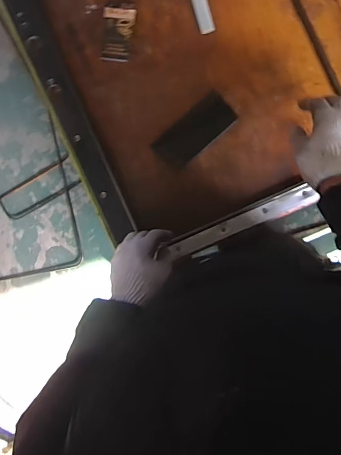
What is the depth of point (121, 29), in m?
0.666
